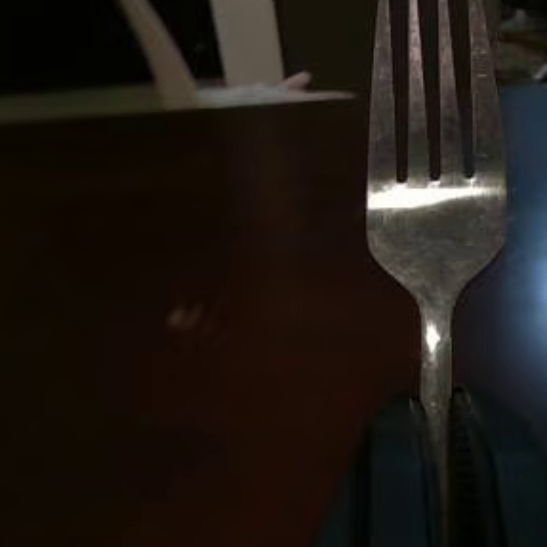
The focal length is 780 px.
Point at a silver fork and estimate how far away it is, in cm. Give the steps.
Location: (435, 231)
Endpoints: (368, 244), (502, 244)
Apparent size = 502 − 368 = 134 px
Real size ≈ 2.2 cm
Distance = focal length × real size / apparent size = 780 × 2.2 / 134 = 12.8 cm
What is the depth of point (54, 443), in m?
0.286
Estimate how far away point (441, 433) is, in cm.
10.4
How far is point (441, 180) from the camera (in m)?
0.130
